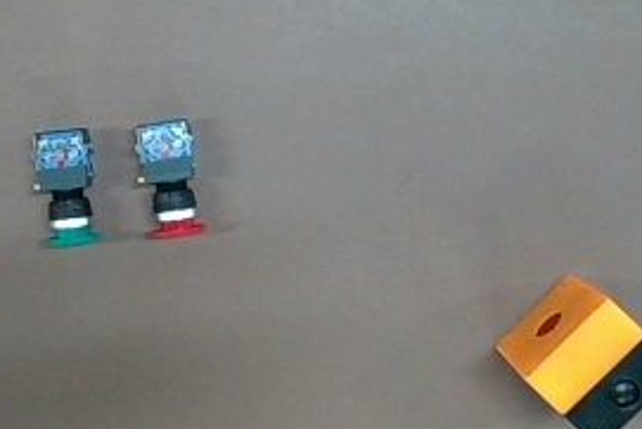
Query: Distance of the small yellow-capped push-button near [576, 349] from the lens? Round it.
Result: ~56 cm
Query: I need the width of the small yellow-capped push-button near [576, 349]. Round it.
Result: ~9 cm
